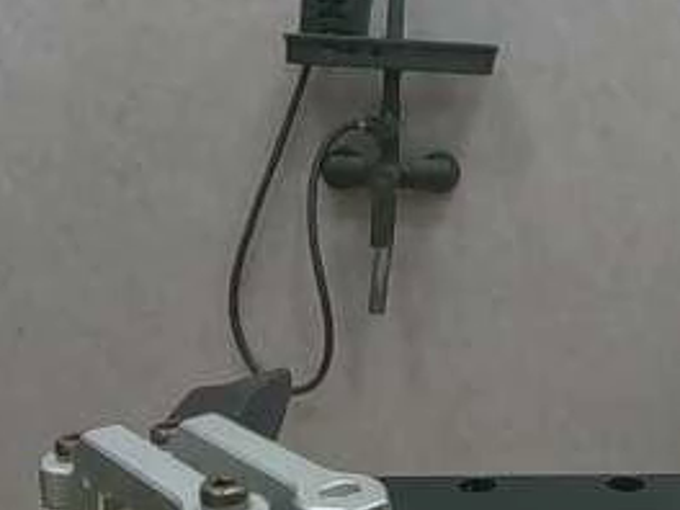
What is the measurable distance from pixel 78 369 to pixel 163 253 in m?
0.22

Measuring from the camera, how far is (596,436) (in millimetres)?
1516

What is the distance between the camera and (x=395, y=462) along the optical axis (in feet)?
5.10

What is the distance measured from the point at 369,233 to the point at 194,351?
31.6cm

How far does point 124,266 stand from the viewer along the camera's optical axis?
155.0 centimetres

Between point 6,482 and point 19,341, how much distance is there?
220mm

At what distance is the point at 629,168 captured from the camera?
1.43 m

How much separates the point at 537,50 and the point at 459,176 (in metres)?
0.21

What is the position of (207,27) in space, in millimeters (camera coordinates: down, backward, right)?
(-329, -1469, -187)

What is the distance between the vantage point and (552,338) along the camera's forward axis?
4.906 feet

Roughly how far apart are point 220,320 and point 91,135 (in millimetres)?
328

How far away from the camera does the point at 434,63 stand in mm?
1337

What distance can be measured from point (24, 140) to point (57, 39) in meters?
0.15

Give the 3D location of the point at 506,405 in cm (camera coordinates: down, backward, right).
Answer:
(22.3, -152.3, 25.1)

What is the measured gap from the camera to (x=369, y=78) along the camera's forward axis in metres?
1.45

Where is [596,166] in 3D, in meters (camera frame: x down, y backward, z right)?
(-0.129, -1.439, 0.373)

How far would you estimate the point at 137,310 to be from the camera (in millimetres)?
1561

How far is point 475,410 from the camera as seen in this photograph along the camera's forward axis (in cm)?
153.0
